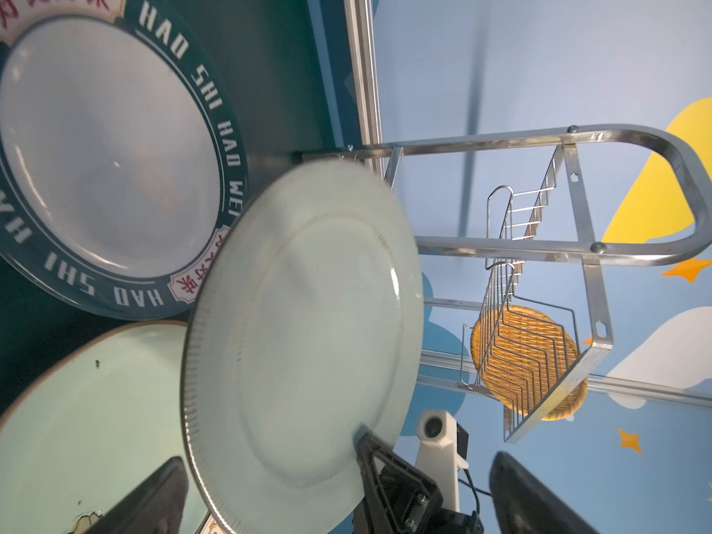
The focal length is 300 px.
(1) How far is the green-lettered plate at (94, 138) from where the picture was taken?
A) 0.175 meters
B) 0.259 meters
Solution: A
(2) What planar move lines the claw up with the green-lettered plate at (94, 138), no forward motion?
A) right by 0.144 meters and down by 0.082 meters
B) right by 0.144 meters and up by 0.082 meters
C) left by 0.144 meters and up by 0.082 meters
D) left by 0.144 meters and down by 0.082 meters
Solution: C
